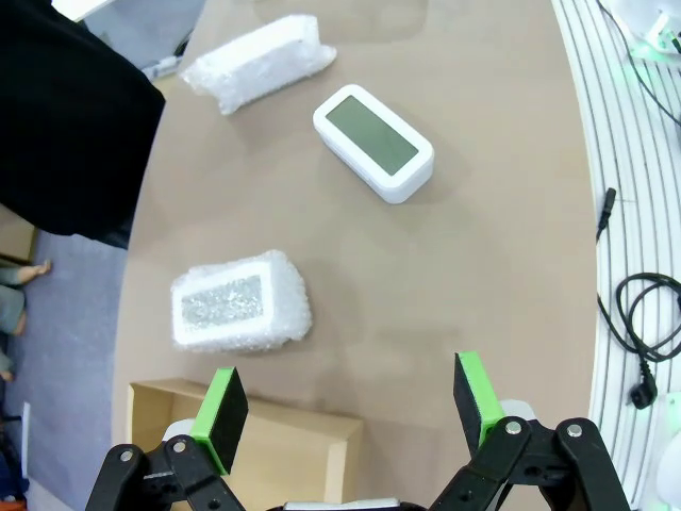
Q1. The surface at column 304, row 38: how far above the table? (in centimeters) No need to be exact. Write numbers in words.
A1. seven centimetres

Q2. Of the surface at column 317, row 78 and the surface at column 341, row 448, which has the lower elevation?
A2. the surface at column 317, row 78

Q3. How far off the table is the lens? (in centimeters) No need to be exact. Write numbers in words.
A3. forty centimetres

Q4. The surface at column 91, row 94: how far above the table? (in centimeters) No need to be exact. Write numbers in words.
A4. eight centimetres

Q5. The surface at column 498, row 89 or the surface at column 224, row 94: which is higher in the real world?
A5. the surface at column 224, row 94

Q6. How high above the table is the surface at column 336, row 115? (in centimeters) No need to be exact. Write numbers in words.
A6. five centimetres

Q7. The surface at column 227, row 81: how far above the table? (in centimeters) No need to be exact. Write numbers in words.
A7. seven centimetres

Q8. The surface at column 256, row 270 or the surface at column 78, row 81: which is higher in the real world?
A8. the surface at column 78, row 81

